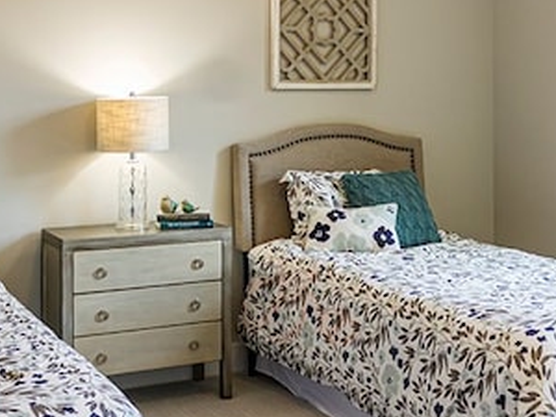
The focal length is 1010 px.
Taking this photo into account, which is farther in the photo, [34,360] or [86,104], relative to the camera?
[86,104]

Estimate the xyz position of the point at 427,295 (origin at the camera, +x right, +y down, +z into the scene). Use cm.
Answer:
(53, 31, 359)

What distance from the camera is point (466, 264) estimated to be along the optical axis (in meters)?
4.21

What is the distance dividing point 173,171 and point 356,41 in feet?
3.91

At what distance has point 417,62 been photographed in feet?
17.5

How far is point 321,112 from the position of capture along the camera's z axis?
5.12 meters

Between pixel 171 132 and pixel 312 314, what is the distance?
1.18 m

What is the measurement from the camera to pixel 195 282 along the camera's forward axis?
4469 mm

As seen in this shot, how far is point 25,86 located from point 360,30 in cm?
173

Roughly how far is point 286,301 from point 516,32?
2082 mm

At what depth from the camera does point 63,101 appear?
4513 millimetres

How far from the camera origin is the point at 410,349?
11.4 ft

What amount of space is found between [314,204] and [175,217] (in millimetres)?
672

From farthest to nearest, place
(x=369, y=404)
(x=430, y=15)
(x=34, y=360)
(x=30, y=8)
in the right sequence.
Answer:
(x=430, y=15), (x=30, y=8), (x=369, y=404), (x=34, y=360)

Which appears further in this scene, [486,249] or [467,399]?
[486,249]

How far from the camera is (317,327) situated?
161 inches

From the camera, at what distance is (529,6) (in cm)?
526

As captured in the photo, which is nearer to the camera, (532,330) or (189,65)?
(532,330)

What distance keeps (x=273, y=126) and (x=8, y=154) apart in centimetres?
130

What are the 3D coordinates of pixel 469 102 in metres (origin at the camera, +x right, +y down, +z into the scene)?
(1.06, -0.58, 5.51)

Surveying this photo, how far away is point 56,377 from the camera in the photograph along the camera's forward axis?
2.61 m

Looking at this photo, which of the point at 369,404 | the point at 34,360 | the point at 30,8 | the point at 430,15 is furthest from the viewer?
the point at 430,15

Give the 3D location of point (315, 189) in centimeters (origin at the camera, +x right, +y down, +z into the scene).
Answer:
(18, -9, 478)
